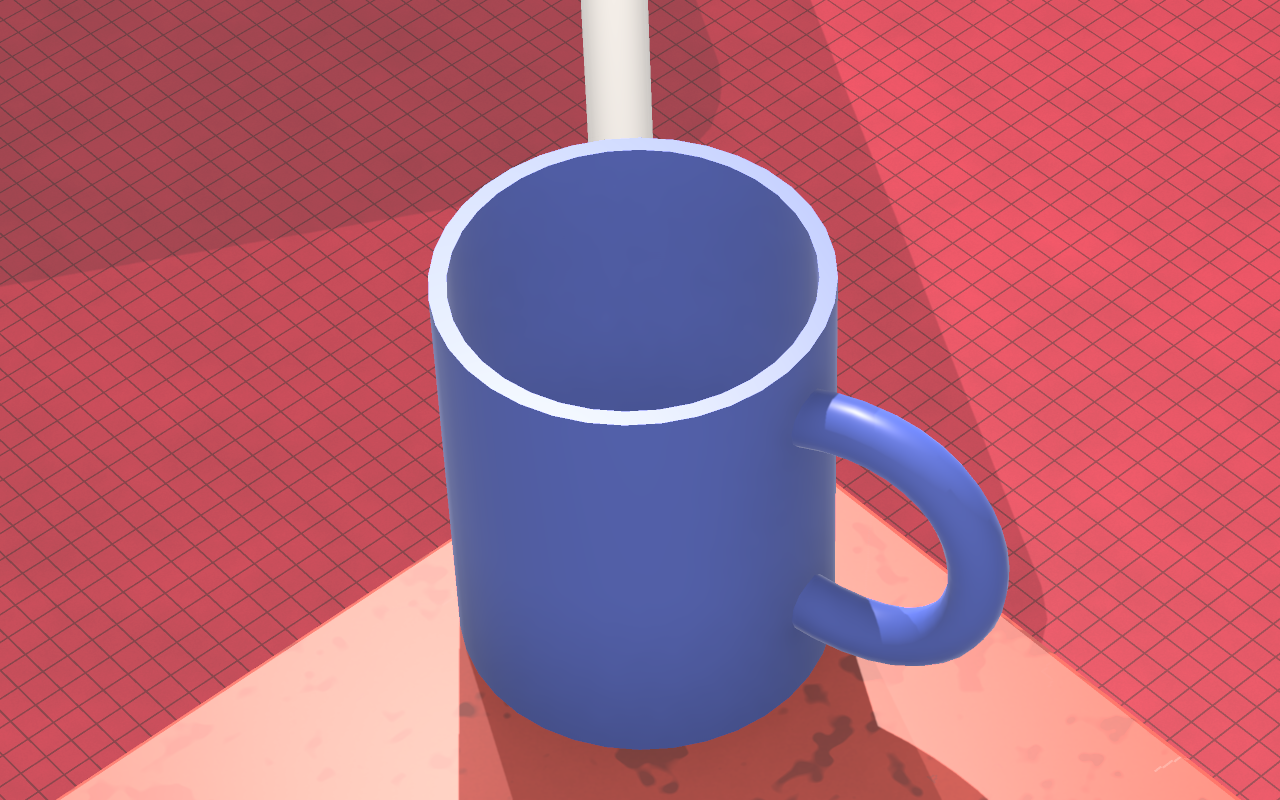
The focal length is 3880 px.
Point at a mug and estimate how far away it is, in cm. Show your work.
Position in the image: (678, 508)
Edges: (586, 143), (773, 708)
Span in pixels = √((773 − 586)² + (708 − 143)²) = 595 px
True span ≈ 10.2 cm
Depth = focal length × true span ÷ span in pixels = 3880 × 10.2 ÷ 595 = 66.5 cm
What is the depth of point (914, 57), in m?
1.95
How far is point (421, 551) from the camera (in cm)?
173.0
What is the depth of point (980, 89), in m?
1.93
